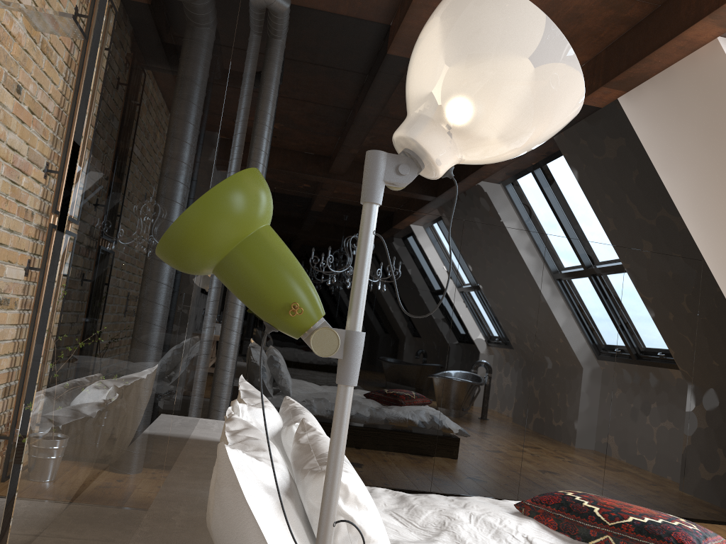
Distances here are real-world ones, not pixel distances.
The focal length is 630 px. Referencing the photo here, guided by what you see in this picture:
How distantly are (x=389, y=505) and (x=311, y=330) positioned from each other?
192 centimetres

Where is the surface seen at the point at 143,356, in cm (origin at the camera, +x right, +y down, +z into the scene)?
(-46, 18, 132)

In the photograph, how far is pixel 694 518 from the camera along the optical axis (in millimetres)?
4806

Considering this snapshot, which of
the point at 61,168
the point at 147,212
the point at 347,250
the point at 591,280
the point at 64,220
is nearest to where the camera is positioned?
the point at 64,220

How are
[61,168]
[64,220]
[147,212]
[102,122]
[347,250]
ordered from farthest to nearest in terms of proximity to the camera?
[347,250] > [61,168] > [147,212] > [102,122] > [64,220]

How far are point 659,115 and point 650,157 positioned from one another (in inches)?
16.1

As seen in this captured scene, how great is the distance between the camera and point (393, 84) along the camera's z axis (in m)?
4.66

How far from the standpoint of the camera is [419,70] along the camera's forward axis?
87 centimetres

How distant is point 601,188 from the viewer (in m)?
4.88

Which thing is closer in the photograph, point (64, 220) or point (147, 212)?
point (64, 220)

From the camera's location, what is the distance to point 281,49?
4.31m

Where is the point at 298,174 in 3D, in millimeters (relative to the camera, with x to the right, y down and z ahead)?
(-464, -697, 4493)

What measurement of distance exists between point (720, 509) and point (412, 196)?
3387 millimetres

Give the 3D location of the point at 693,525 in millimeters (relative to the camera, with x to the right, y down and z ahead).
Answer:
(1263, 970, 2406)

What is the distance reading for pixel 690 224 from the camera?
493 cm

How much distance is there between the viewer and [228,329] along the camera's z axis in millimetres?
4098

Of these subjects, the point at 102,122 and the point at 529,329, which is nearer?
the point at 102,122

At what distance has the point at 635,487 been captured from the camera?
4.74 meters

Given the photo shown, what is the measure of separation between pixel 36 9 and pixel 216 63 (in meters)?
1.00

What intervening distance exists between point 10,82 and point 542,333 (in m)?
3.72

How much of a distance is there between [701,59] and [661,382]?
7.75 ft

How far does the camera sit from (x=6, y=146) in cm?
295

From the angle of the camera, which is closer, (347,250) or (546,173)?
(347,250)
